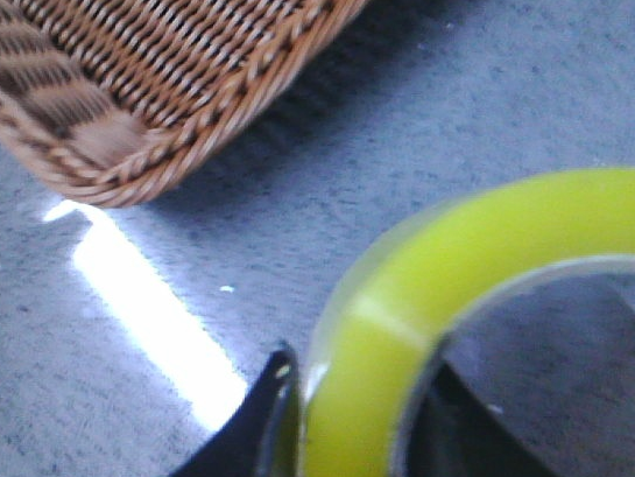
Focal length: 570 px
range the surface at (545, 148) to the surface at (519, 321) (m): 0.087
lens-to-surface at (352, 219) distance (m): 0.264
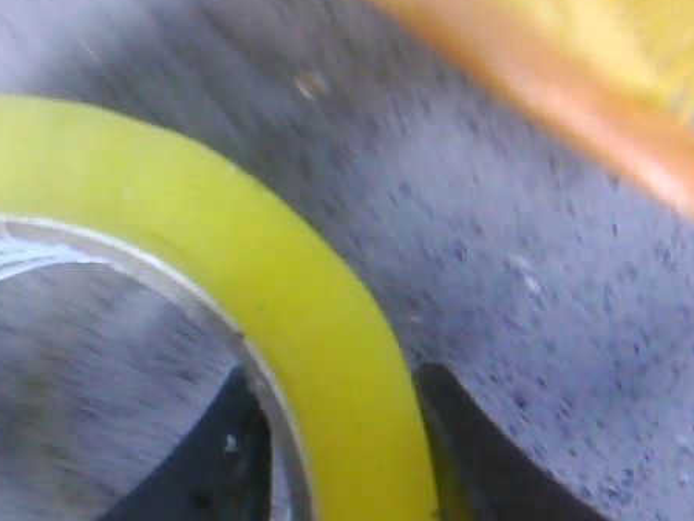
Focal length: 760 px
range the surface at (665, 441) to the surface at (74, 189) (m): 0.144
lens-to-surface at (67, 404) distance (m): 0.180
